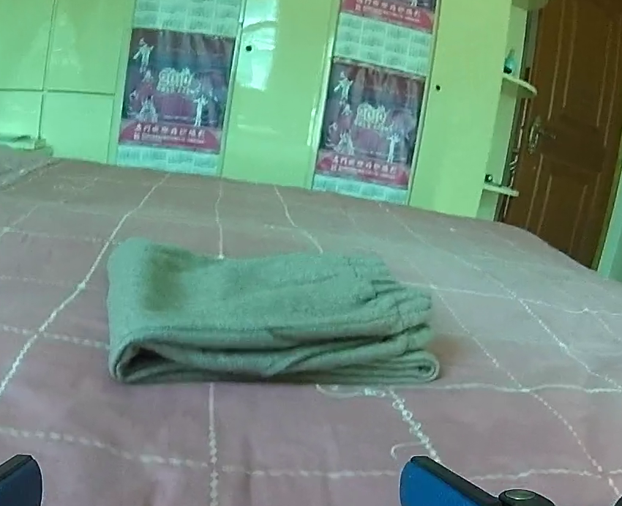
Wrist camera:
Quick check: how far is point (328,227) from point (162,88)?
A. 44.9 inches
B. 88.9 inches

A.

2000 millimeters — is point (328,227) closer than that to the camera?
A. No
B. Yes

B.

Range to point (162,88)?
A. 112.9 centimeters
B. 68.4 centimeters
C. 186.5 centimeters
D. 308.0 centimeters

C.

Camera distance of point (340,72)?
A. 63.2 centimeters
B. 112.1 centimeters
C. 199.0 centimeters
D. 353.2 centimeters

C.

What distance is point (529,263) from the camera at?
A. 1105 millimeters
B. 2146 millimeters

A.

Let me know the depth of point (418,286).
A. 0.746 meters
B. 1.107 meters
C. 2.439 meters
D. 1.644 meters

A.

